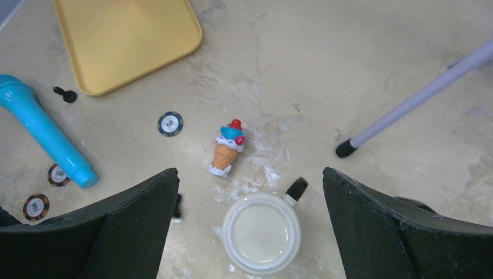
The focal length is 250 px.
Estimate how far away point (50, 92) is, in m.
0.420
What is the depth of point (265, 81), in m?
0.384
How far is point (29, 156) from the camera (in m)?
0.395
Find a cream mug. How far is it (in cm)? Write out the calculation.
Position in the image: (261, 232)
Endpoints: (224, 246), (298, 221)
Apparent size = sqrt((298 - 224)**2 + (246 - 221)**2) = 78 px
Physical size ~ 7.9 cm
Depth = focal length * physical size / apparent size = 250 * 7.9 / 78 = 25.3 cm
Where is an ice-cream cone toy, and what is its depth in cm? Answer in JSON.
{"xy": [227, 149], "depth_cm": 33.0}
